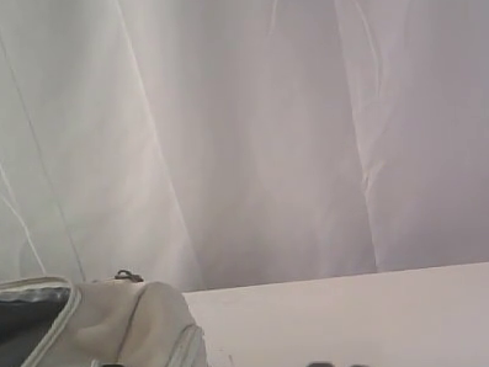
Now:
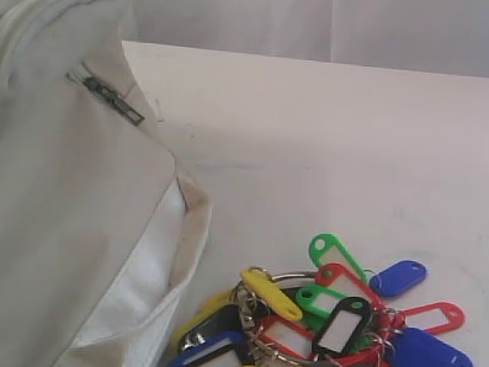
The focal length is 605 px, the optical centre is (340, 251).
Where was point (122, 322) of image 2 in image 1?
out of view
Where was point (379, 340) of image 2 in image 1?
out of view
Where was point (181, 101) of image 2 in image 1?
[252, 352]
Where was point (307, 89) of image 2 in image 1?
[360, 311]
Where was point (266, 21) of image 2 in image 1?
[313, 244]
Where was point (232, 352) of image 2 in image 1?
out of view
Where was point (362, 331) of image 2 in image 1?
out of view
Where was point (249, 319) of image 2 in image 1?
out of view
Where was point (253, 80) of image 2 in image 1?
[311, 312]
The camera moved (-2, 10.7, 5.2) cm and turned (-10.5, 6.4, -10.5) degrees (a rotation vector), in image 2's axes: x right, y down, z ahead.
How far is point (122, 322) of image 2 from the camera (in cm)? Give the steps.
Match in image 1: out of view, so can't triangulate
Depth by eye ~ 30.3 cm
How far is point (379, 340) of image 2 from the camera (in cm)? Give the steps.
Match in image 1: out of view, so can't triangulate
Depth by eye ~ 32.9 cm
